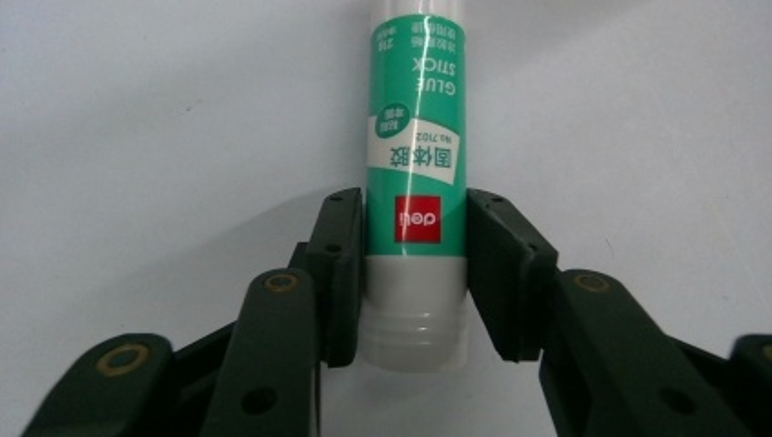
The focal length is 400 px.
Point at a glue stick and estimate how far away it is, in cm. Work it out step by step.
Pixel: (414, 310)
Opposite edges: (368, 185), (465, 185)
Apparent size = 465 − 368 = 97 px
Real size ≈ 2.2 cm
Distance = focal length × real size / apparent size = 400 × 2.2 / 97 = 9.1 cm
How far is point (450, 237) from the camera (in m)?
0.087
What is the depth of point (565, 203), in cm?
12.3
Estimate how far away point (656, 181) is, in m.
0.128
